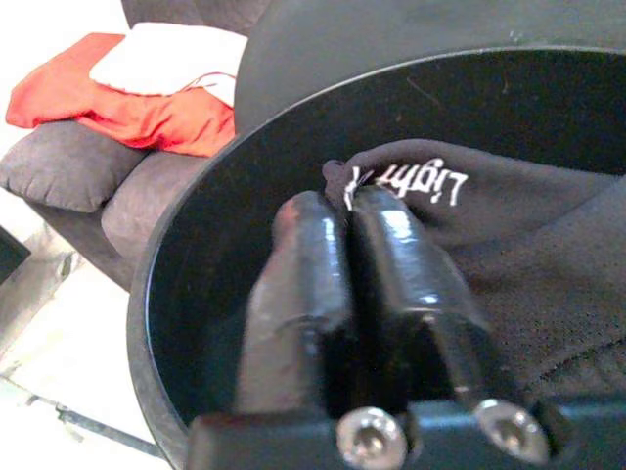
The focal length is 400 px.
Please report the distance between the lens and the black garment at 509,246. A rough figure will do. 10 centimetres
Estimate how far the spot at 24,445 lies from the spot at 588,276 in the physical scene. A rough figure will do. 133 centimetres
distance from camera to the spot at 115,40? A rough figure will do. 98 centimetres
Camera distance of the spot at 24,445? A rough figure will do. 100 centimetres
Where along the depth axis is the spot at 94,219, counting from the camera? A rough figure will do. 88 centimetres
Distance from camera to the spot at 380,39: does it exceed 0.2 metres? yes
